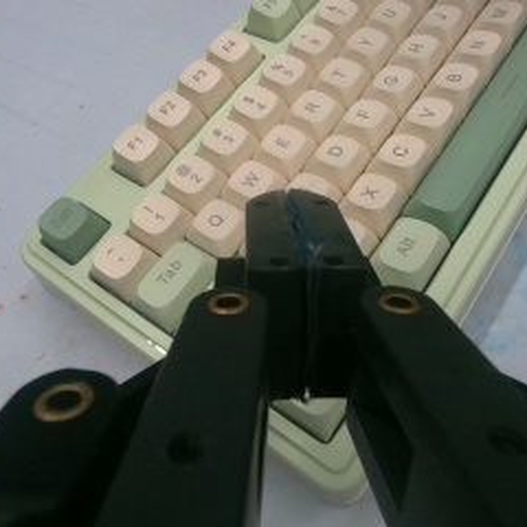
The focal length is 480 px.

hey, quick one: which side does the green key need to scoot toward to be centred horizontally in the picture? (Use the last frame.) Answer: right
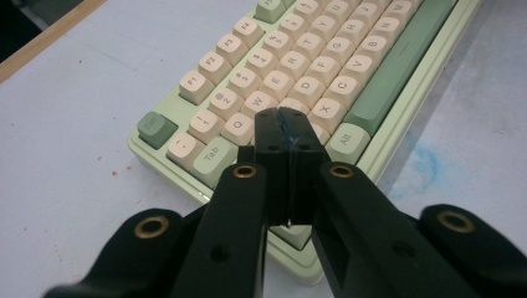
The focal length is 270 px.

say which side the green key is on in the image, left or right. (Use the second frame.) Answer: left
